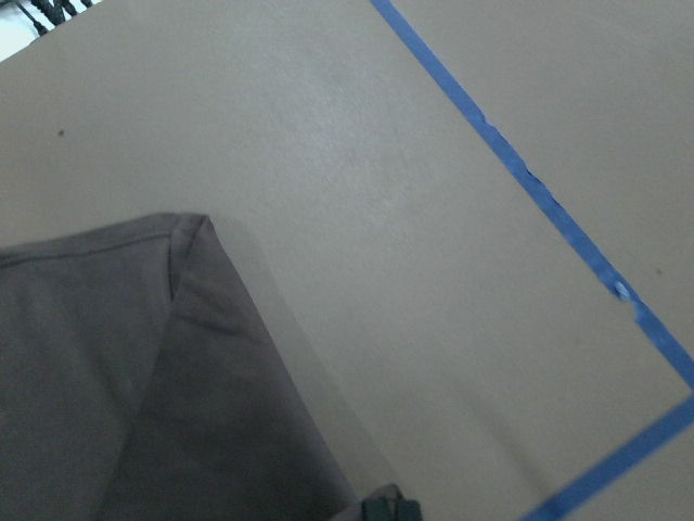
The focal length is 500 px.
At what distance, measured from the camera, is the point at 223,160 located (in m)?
0.30

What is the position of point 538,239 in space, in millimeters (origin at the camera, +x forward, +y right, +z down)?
(268, 101, -10)

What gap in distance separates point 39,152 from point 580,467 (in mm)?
356

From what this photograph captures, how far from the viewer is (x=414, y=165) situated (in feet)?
0.94

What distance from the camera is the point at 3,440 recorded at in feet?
0.86

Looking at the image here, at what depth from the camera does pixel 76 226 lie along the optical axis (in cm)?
29.9

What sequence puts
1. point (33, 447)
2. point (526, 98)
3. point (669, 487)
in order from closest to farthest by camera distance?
1. point (669, 487)
2. point (33, 447)
3. point (526, 98)

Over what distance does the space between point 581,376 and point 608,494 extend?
0.05m

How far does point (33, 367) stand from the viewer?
0.27 meters

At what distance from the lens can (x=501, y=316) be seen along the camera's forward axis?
25.8 cm

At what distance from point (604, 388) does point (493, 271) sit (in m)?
0.08

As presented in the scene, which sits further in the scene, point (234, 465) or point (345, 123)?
point (345, 123)

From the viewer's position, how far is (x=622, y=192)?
271 millimetres

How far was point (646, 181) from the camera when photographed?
0.889 feet

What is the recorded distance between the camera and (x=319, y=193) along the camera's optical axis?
11.38 inches

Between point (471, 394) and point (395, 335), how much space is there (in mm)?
47

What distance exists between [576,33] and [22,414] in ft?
1.26

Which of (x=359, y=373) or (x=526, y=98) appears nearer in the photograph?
(x=359, y=373)

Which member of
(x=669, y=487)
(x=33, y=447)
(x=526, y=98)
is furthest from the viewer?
(x=526, y=98)

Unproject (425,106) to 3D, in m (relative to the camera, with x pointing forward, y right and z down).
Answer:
(0.299, 0.046, -0.091)

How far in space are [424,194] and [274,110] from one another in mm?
108

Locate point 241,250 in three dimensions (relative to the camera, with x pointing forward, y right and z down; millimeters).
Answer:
(284, -61, -5)

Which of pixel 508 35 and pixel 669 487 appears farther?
pixel 508 35
